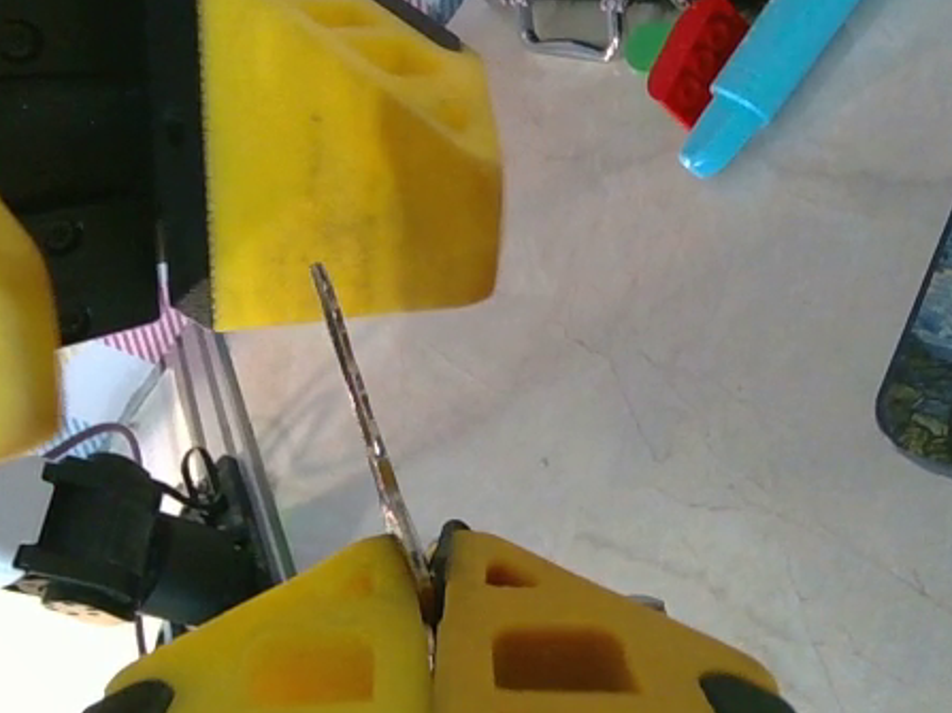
**Can you see if the red studded block at 710,30 is left of the fingertips? Reply YES or NO.**
NO.

**How far forward is the red studded block at 710,30, measured from the fingertips along where the gripper points? I need it in inches.**
14.1 in.

